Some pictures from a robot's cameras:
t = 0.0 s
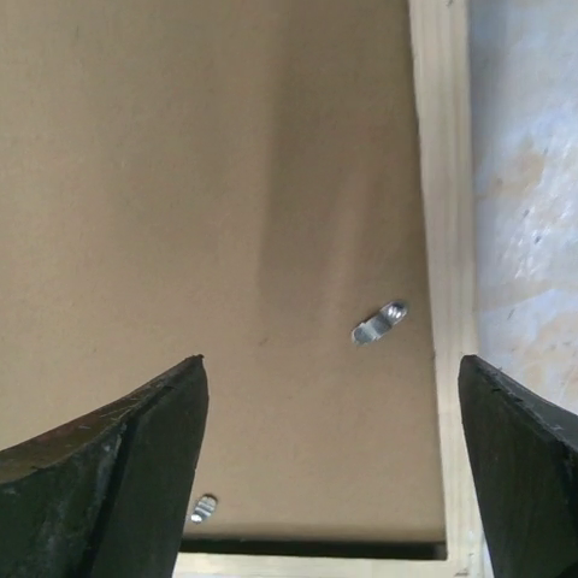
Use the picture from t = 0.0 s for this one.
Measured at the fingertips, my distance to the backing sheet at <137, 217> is 3.8 in.
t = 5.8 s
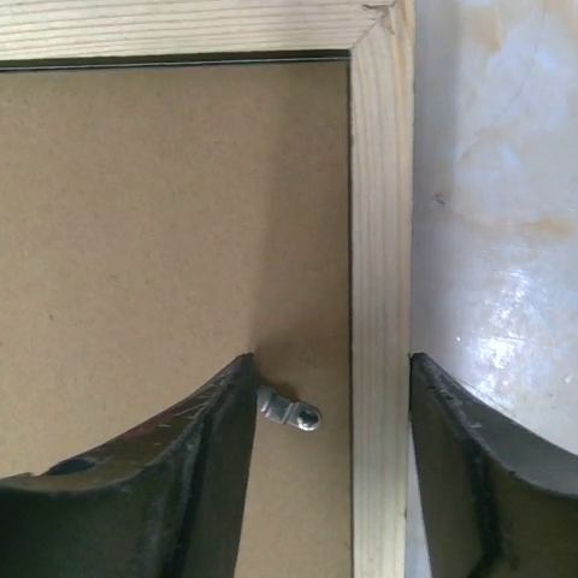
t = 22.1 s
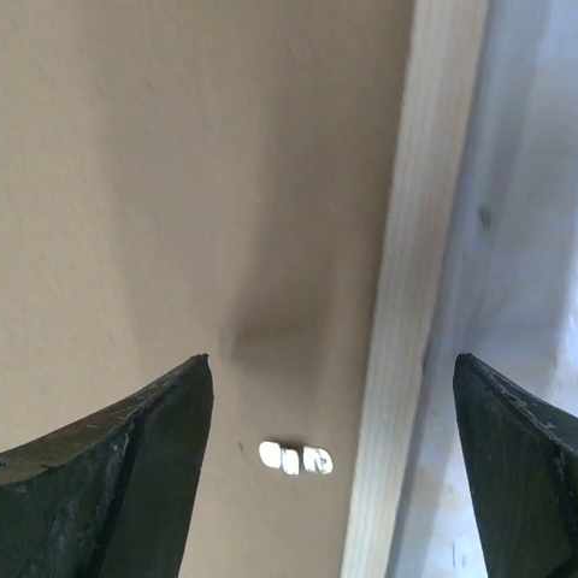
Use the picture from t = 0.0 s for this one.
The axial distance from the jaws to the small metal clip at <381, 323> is 1.5 in.
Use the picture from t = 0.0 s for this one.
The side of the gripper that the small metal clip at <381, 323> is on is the right.
